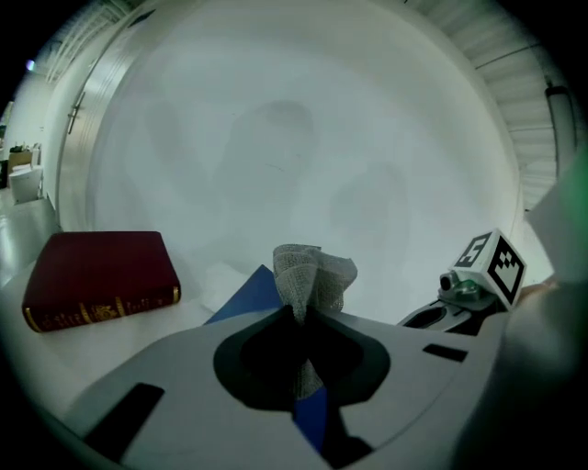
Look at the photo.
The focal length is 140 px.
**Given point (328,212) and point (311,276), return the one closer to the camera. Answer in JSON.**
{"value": "point (311,276)"}

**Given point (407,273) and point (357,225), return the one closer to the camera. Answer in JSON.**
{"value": "point (357,225)"}

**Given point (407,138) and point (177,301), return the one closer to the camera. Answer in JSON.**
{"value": "point (177,301)"}

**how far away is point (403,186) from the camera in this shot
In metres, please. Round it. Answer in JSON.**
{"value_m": 0.33}

